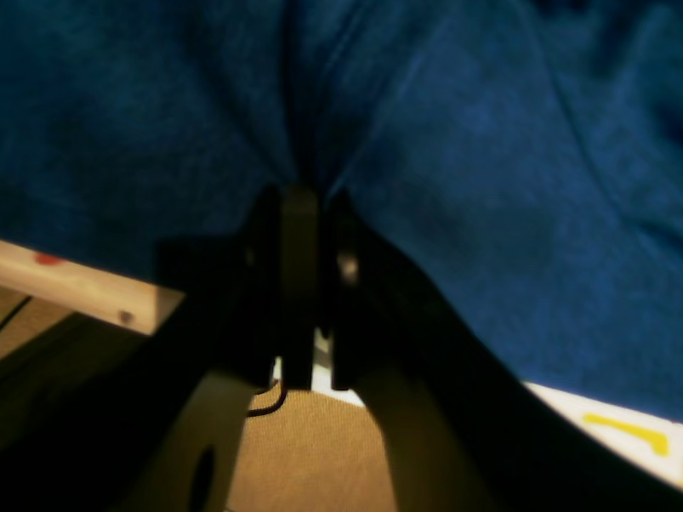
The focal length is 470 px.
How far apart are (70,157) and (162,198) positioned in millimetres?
28

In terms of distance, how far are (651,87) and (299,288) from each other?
0.347 feet

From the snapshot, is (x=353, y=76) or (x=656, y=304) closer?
(x=353, y=76)

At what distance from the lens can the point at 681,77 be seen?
12.5 cm

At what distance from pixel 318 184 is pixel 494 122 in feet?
0.158

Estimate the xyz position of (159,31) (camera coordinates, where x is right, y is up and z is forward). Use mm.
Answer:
(-45, 55, 111)

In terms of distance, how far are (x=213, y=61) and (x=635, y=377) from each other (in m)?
0.150

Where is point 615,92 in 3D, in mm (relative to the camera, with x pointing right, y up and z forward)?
(69, 41, 122)

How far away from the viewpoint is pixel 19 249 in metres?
0.126

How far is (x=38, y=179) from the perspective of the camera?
0.394 feet

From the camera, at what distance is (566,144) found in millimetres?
124

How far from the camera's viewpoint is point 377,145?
11.5cm

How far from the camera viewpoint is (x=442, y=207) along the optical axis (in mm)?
125

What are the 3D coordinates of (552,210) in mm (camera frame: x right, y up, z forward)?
(57, 12, 130)

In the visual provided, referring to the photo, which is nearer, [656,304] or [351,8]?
[351,8]

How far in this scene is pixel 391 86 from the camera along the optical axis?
110 millimetres

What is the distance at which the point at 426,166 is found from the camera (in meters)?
0.120

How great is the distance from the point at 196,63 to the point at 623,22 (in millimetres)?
106

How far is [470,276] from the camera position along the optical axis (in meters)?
0.133

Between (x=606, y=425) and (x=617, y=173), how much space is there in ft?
0.253

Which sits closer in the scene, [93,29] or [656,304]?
[93,29]
